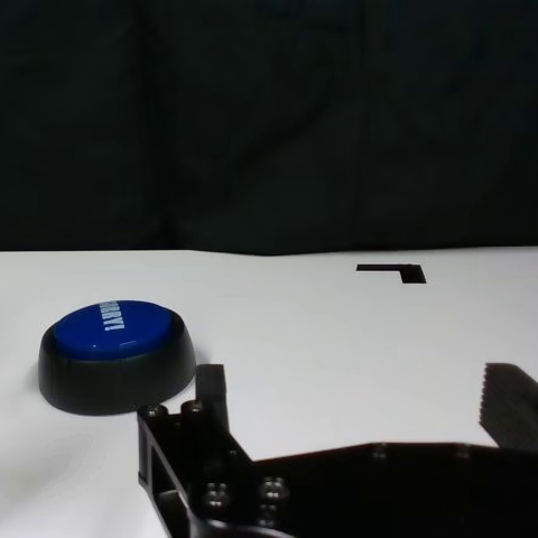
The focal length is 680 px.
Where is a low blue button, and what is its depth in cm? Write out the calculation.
Position in the image: (113, 330)
Edge pixels: (54, 336), (171, 325)
Apparent size = sqrt((171 - 54)^2 + (336 - 325)^2) = 118 px
Real size: about 6.3 cm
Distance = focal length * real size / apparent size = 680 * 6.3 / 118 = 36.3 cm
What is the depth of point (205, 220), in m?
0.586
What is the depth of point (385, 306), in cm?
45.2
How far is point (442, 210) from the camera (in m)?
0.529
